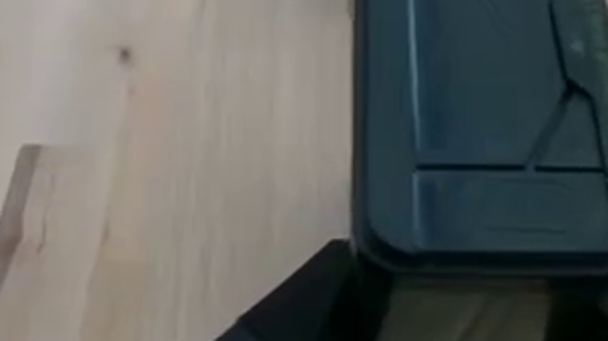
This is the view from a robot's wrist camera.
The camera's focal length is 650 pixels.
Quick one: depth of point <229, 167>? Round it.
From the viewpoint of this photo, point <229, 167> is 0.16 meters away.
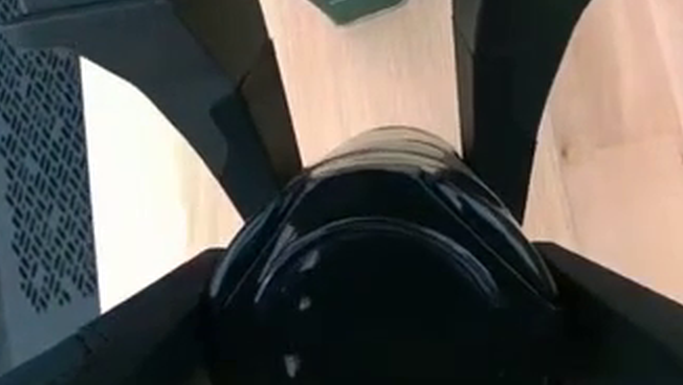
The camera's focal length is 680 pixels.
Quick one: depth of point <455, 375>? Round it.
From the viewpoint of this photo, point <455, 375> is 0.08 meters away.
